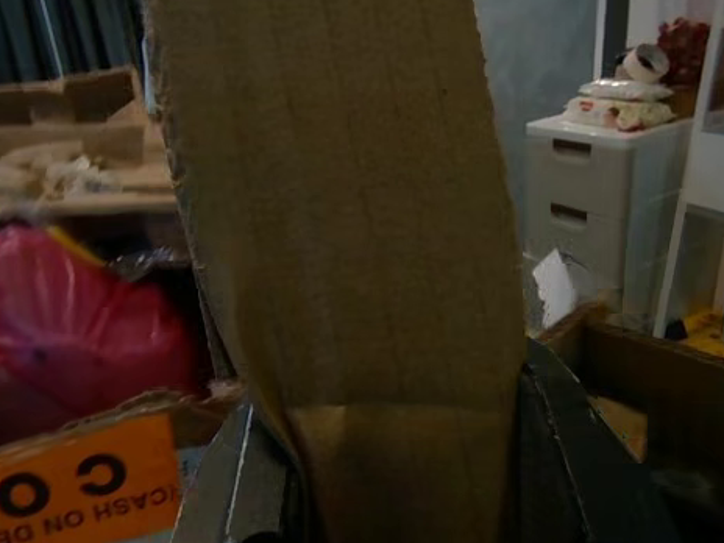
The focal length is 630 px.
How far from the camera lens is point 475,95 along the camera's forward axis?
81 mm

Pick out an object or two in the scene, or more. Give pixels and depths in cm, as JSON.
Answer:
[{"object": "tall cardboard strip", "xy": [333, 202], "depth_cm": 7.6}]

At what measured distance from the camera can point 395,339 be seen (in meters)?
0.079

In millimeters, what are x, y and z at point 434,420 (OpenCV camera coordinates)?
(9, 19, 80)

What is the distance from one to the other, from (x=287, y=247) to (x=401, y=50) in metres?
0.028

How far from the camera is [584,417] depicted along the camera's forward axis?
0.256 feet

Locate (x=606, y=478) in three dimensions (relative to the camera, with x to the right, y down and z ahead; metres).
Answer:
(0.026, 0.022, 0.069)

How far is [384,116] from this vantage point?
7.7 cm

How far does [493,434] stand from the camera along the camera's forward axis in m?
0.082

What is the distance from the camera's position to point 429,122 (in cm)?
7.9

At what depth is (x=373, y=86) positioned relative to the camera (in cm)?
7.7

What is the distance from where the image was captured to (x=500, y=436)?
82 millimetres

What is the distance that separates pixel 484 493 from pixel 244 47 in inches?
2.47

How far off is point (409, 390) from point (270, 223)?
0.089 feet

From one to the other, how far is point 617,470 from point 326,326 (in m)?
0.036
